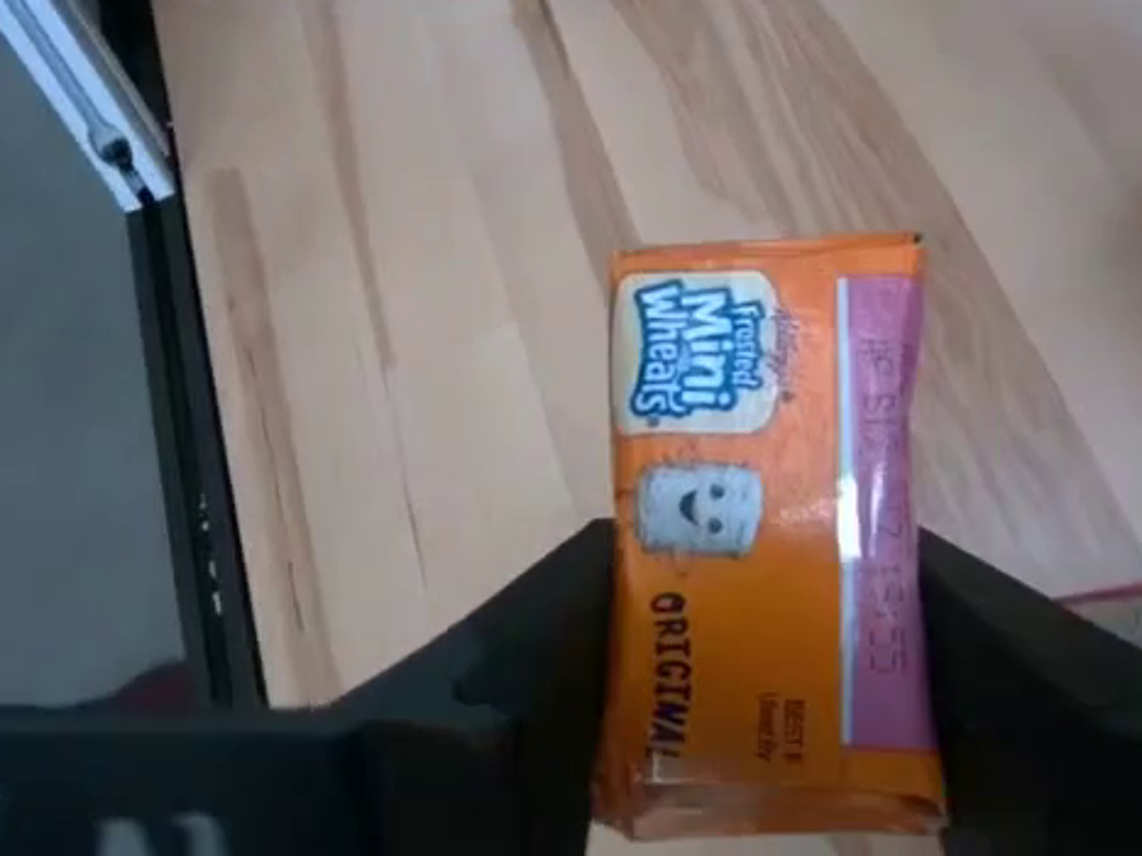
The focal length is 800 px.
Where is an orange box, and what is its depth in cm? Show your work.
Pixel: (769, 730)
Edges: (620, 540), (913, 532)
Apparent size = √((913 − 620)² + (540 − 532)²) = 293 px
True size ≈ 3.2 cm
Distance = focal length × true size / apparent size = 800 × 3.2 / 293 = 8.7 cm
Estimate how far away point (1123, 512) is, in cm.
19.3
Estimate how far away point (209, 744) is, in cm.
3.4
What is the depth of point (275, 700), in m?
0.21
